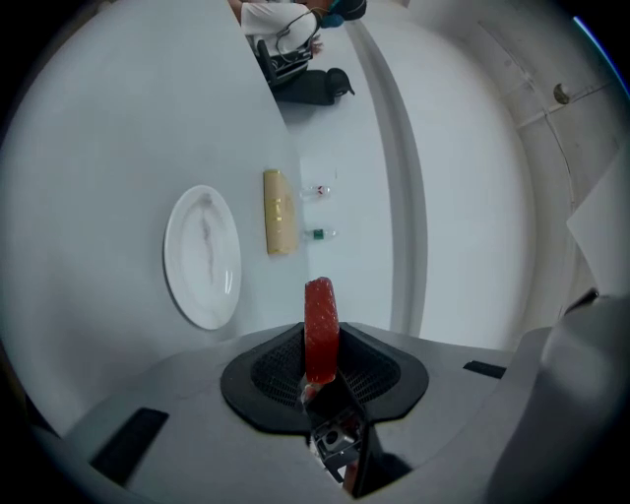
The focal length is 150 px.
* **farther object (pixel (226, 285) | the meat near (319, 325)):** pixel (226, 285)
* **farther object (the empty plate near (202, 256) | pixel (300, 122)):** pixel (300, 122)
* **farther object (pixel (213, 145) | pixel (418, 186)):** pixel (418, 186)
